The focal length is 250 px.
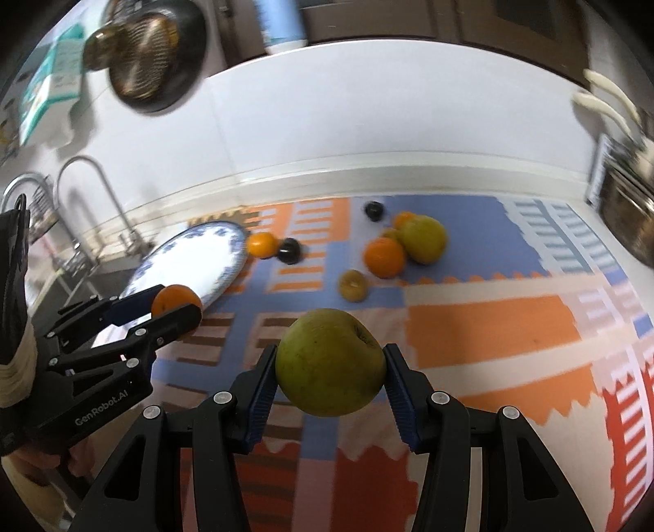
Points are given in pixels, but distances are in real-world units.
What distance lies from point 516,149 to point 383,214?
0.935 ft

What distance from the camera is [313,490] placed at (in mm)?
122

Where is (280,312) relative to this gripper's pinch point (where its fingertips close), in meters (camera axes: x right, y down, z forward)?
(-0.049, -0.008, 0.107)

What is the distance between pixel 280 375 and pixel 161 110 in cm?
47.2

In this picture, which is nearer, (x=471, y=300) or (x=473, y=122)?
(x=471, y=300)

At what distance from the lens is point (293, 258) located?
0.273 meters

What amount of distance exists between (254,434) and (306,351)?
0.121ft

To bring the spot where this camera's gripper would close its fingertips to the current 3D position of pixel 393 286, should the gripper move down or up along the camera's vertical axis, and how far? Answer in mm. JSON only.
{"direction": "up", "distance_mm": 32}

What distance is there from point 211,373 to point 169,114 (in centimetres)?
42.0

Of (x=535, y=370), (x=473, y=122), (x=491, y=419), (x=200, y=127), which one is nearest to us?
(x=491, y=419)

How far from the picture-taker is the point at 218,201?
1.351ft

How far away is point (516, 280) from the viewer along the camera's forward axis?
213mm

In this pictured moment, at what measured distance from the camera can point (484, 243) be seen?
26.0cm

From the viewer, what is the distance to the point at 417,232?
227 mm

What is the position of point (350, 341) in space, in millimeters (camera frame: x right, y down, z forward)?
(7, 23, 95)

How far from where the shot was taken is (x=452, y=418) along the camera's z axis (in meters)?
0.062

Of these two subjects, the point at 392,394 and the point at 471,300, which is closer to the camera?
the point at 392,394

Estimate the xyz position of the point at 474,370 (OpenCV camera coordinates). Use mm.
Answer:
(110, 68, 162)

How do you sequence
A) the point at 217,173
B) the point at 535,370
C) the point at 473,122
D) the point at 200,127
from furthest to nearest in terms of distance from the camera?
the point at 217,173 → the point at 200,127 → the point at 473,122 → the point at 535,370

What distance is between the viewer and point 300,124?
12.77 inches

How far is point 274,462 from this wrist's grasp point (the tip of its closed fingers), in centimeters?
9.7

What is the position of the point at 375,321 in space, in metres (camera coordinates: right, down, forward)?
(0.038, 0.034, 0.212)

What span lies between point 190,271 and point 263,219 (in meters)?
0.133

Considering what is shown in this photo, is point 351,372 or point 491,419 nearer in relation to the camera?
point 491,419

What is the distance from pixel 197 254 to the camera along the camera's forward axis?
32.8 centimetres

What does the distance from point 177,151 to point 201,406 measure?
1.512 feet

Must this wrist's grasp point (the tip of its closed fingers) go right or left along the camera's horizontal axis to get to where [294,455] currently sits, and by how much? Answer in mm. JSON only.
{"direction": "left", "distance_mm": 26}
